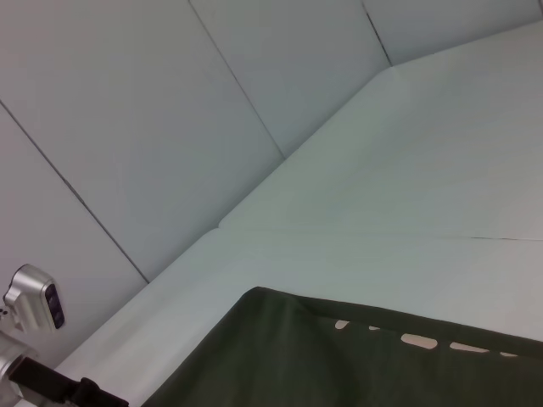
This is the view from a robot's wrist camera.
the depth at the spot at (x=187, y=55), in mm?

976 mm

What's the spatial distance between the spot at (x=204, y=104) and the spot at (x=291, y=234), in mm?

372 mm

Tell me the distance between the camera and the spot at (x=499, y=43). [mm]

954 mm

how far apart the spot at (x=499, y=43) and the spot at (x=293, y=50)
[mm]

403 mm

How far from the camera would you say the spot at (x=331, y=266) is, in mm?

625 mm

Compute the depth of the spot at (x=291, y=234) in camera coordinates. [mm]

769 mm

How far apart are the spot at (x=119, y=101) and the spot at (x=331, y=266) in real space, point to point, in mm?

515 mm

